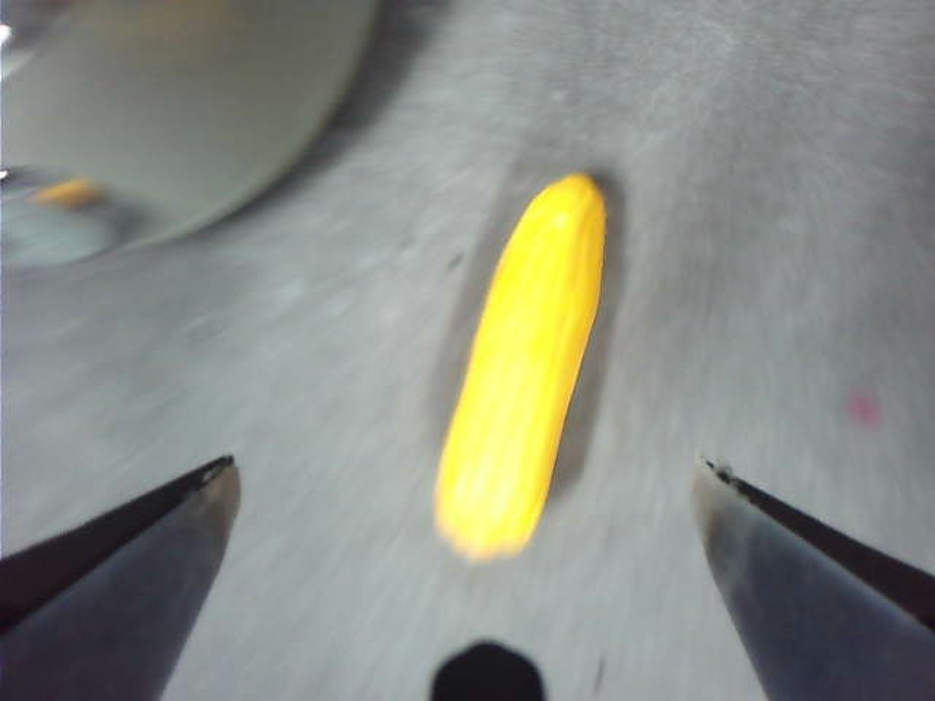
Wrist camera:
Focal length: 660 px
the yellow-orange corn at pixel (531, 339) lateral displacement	2 cm to the right
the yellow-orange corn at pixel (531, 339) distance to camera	23 cm
